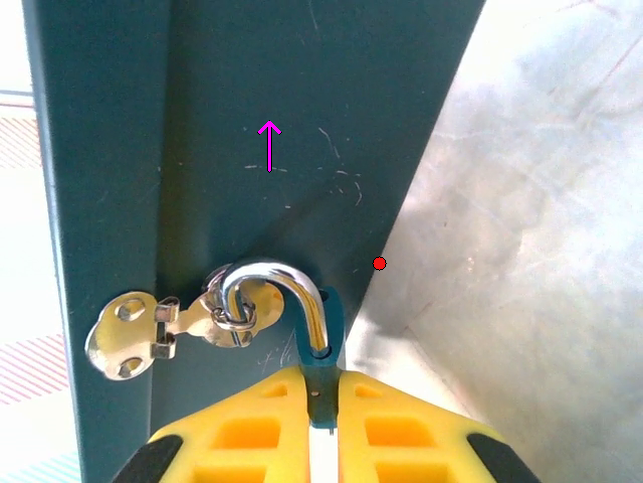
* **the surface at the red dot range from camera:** 110 millimeters
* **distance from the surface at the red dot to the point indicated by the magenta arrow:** 56 millimeters
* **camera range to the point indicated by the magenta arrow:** 67 millimeters
